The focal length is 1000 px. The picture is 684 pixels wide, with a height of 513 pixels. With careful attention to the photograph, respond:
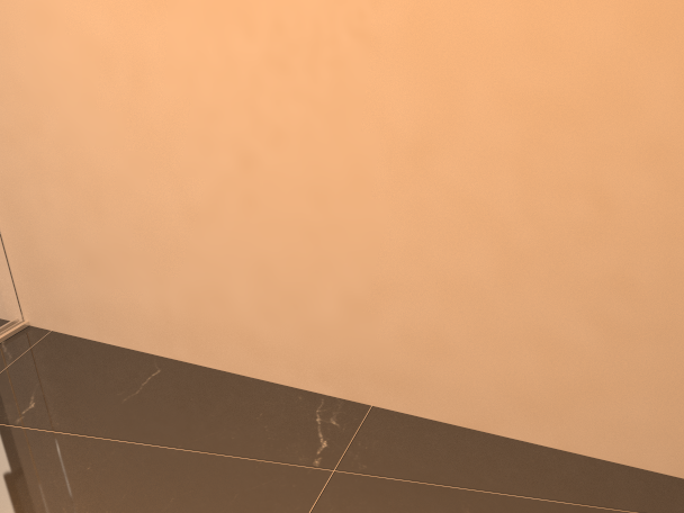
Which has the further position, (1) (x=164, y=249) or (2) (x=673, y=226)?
(1) (x=164, y=249)

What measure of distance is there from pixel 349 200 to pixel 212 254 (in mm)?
569

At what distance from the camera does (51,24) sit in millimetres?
3057

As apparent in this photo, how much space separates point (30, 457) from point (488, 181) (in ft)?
5.12

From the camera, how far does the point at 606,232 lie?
2396 mm

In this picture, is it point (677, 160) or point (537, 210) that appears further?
point (537, 210)

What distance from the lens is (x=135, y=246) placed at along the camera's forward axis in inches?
128

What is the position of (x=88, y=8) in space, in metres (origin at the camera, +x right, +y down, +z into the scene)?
(-0.74, -0.72, 2.96)

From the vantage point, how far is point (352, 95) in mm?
2610

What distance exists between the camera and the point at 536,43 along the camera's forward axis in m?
2.30

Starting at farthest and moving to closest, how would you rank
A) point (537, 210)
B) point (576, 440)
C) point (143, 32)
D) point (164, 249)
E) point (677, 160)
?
point (164, 249), point (143, 32), point (576, 440), point (537, 210), point (677, 160)

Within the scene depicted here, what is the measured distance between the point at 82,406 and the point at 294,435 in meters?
0.74

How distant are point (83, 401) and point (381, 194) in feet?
4.07

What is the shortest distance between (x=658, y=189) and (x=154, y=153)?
151 centimetres

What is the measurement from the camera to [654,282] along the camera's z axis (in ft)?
7.82

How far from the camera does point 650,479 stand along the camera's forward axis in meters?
2.56

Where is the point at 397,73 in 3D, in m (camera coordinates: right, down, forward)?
(0.14, -0.45, 2.52)

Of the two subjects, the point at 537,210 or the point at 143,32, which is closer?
the point at 537,210

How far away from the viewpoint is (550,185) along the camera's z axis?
242 centimetres

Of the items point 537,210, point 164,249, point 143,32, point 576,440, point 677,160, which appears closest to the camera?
point 677,160

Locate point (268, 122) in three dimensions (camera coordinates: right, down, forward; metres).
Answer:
(-0.20, -0.37, 2.78)

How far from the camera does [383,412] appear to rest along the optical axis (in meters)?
2.97

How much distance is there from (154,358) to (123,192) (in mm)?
596
